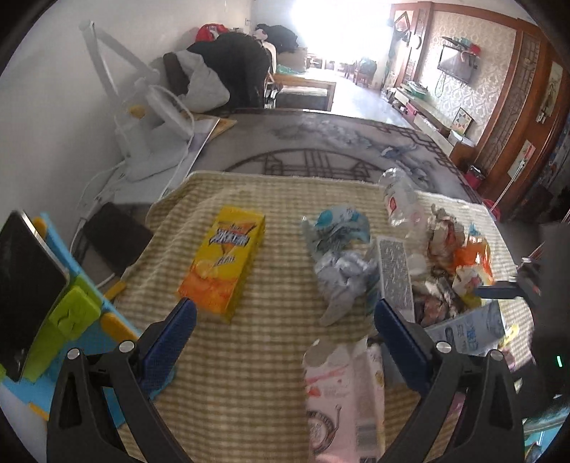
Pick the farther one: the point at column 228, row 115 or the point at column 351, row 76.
the point at column 351, row 76
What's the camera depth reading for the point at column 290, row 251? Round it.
28 cm
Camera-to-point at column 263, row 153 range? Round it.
42 cm
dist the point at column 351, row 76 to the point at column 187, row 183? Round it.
516 cm
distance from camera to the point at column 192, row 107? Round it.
50 cm
